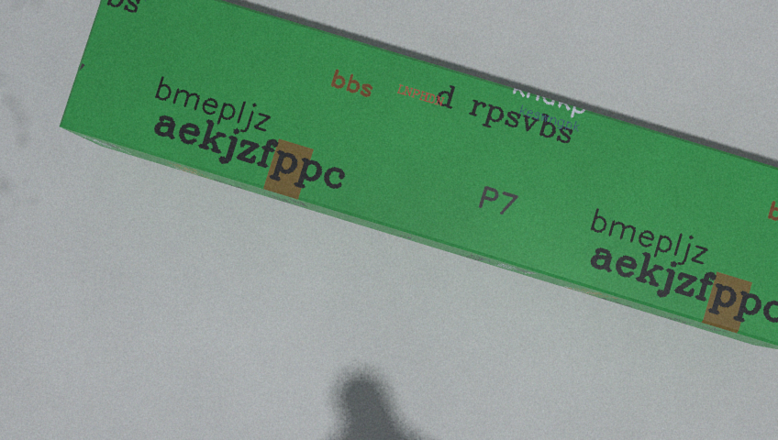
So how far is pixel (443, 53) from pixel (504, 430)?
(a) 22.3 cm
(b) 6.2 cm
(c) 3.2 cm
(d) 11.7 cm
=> d
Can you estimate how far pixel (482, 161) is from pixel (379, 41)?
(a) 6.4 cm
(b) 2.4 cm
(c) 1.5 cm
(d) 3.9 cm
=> a
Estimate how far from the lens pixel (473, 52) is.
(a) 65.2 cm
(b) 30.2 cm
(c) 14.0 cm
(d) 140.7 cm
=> b
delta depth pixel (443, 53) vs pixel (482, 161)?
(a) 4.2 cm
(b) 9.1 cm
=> a
